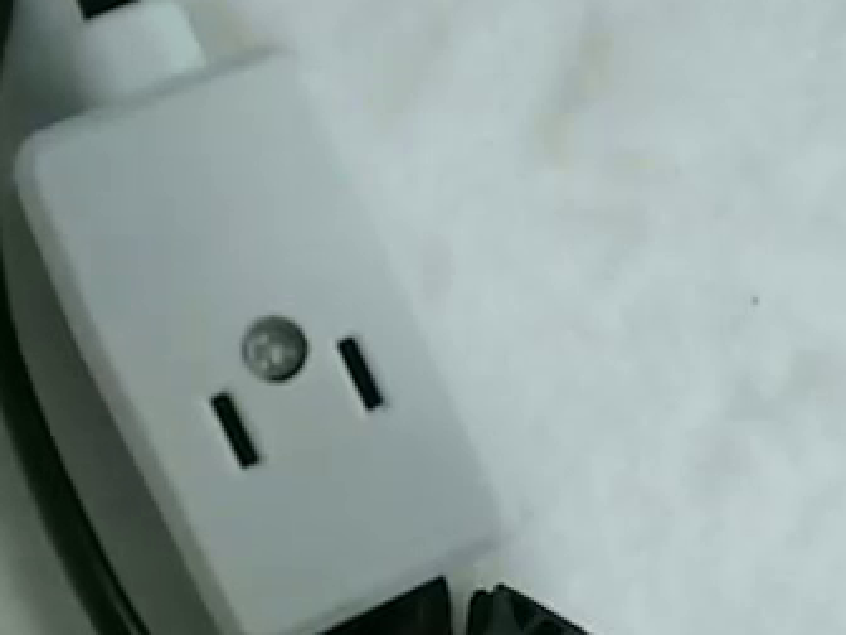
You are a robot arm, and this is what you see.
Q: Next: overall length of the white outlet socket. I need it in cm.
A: My estimate is 5.2 centimetres.
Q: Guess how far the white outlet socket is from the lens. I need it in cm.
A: The depth is 10.9 centimetres.
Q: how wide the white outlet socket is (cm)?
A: It measures about 2.9 centimetres.
